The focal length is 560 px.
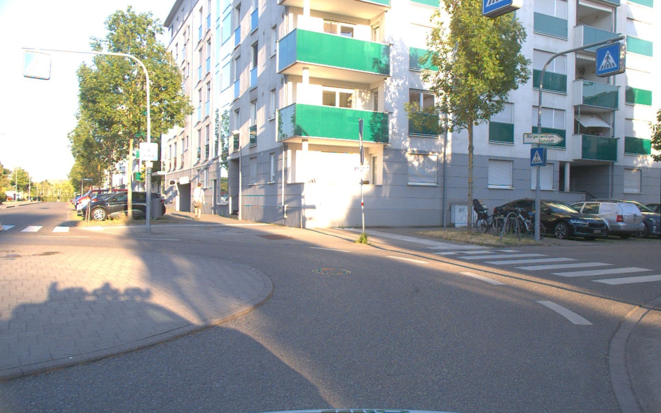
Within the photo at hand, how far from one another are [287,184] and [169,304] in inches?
645

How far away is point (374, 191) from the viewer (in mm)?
24189

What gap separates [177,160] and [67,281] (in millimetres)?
40977

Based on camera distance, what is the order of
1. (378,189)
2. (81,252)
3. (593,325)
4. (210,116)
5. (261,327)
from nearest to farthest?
(261,327) → (593,325) → (81,252) → (378,189) → (210,116)

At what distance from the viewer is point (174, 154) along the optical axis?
5072cm

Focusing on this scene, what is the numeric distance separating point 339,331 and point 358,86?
19.9 metres

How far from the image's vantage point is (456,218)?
26072 millimetres

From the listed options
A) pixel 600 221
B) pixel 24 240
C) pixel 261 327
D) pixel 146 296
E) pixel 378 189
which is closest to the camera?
pixel 261 327

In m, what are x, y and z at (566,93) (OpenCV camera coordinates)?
(12.50, -5.69, 30.17)

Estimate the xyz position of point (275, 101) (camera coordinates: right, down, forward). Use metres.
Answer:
(-2.85, -4.58, 26.13)

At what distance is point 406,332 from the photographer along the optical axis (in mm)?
6689

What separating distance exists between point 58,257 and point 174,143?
39.2 metres

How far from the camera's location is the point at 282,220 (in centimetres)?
2451

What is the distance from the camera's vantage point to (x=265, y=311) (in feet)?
24.8

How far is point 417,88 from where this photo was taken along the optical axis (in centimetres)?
2528

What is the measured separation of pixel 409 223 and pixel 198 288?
1695 centimetres

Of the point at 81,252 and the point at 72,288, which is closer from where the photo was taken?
the point at 72,288

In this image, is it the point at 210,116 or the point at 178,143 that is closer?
the point at 210,116

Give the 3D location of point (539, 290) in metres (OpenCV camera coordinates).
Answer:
(3.63, 1.49, 9.91)

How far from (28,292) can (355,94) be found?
18.9 m

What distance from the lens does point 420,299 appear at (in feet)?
28.9

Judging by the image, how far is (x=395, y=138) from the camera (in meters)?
24.7
